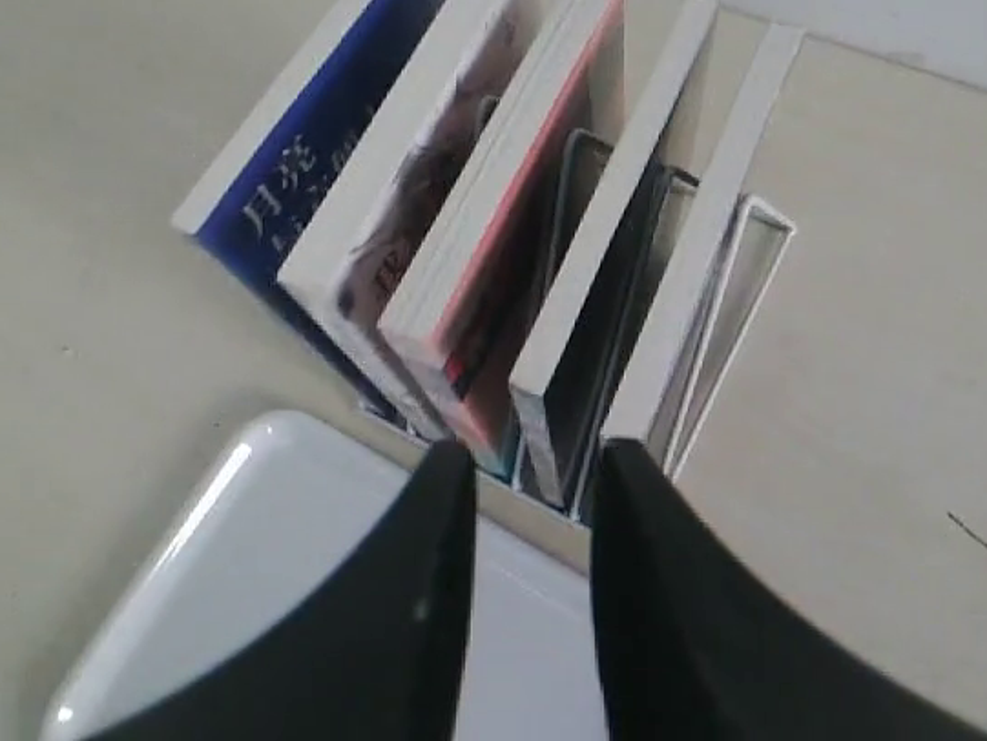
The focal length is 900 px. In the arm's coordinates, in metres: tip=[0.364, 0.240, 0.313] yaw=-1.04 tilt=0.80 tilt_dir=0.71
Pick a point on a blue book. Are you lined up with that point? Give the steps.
Blue book: at (318, 141)
Going straight down, the gripper lands at: (651, 627)
Gap right in the picture ≈ -0.090 m
Gap up in the picture ≈ 0.134 m
Picture right, in the arm's axes = (cos(yaw), sin(yaw)) = (cos(-1.04), sin(-1.04)) = (0.506, -0.862)
Picture up, in the arm's axes = (-sin(yaw), cos(yaw)) = (0.862, 0.506)
Move = gap right × picture right + gap up × picture up = -0.090 × (0.506, -0.862) + 0.134 × (0.862, 0.506) = (0.070, 0.145) m
New position = tip + move = (0.364, 0.240) + (0.070, 0.145) = (0.434, 0.385) m
Length of the move = √(0.070² + 0.145²) = 0.161 m
Lined up (within 0.02 m)? 0.161 ≥ 0.02, so no
